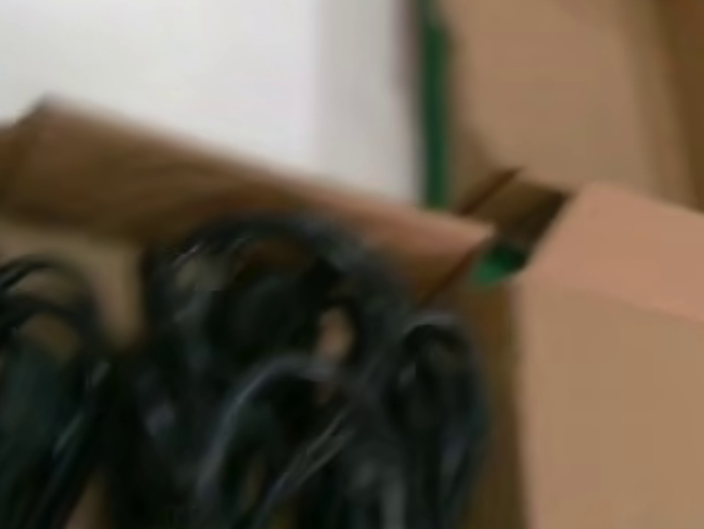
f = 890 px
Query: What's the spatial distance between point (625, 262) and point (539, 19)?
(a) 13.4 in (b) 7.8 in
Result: (b)
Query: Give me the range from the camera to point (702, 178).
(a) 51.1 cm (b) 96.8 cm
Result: (a)
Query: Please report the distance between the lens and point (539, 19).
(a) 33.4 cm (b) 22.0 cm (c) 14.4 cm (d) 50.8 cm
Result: (d)
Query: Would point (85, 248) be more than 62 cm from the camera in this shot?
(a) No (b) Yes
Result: (a)
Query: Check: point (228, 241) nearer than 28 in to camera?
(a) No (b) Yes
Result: (b)
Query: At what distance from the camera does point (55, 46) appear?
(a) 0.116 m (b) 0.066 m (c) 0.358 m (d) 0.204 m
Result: (c)
